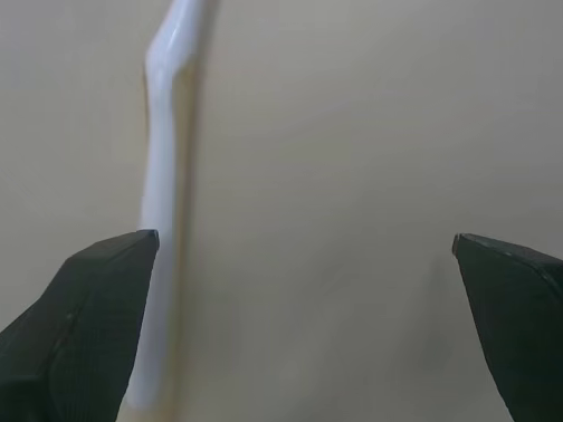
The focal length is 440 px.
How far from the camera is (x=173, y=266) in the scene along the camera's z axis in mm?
113

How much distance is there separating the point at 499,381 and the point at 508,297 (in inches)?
0.72

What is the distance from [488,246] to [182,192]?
7.3 cm

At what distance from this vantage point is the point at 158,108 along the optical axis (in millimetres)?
114

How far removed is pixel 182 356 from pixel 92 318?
5.3 cm

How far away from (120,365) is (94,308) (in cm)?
1.6

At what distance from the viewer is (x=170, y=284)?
0.11m

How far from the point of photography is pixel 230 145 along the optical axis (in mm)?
116

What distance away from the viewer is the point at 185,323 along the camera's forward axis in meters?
0.11

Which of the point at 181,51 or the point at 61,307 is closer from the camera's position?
the point at 61,307

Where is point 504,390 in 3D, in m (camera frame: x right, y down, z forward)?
(0.043, 0.035, 0.084)

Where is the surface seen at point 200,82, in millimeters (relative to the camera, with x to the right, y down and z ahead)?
(-21, -34, 117)

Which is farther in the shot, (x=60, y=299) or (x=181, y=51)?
(x=181, y=51)

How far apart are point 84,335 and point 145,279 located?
0.03 metres

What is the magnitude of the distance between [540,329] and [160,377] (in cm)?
8.6

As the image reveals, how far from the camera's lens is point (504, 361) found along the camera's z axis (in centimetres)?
8.2

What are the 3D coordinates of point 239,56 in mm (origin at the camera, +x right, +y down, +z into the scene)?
(-11, -41, 117)

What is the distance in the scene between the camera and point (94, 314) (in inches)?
2.60

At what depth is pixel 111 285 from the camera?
72mm

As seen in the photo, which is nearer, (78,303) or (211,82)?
(78,303)

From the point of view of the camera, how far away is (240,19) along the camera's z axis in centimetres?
11.8
